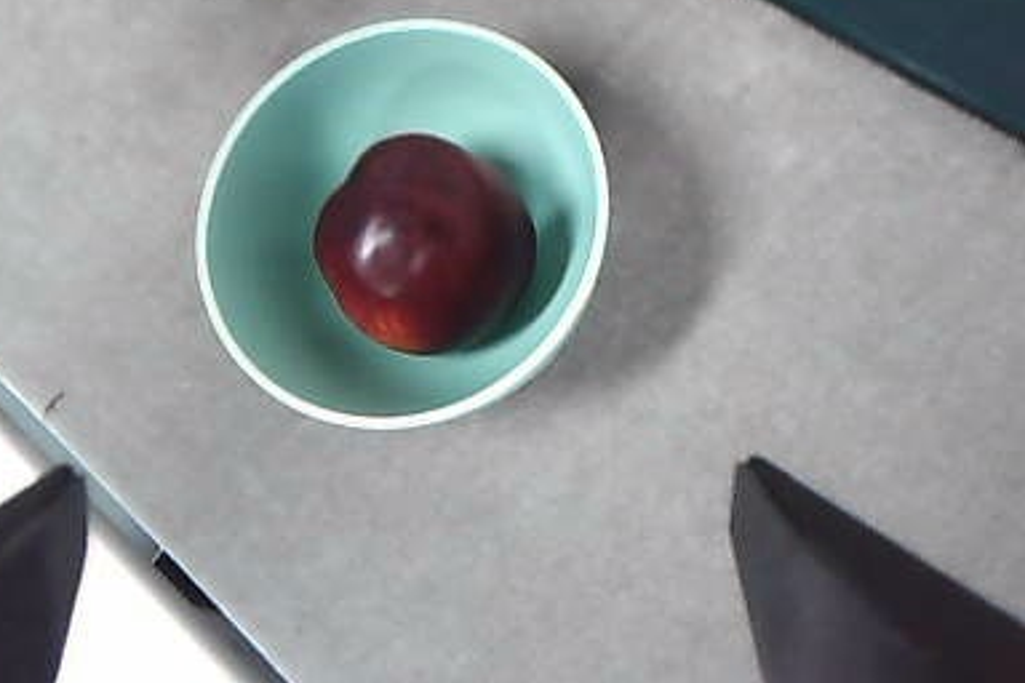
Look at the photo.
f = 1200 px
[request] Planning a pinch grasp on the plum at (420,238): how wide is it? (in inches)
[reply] ~2.3 inches
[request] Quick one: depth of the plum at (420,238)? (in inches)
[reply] ~12.8 inches
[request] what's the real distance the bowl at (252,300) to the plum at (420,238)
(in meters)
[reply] ~0.058 meters
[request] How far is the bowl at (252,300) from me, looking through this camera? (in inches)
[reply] ~13.8 inches
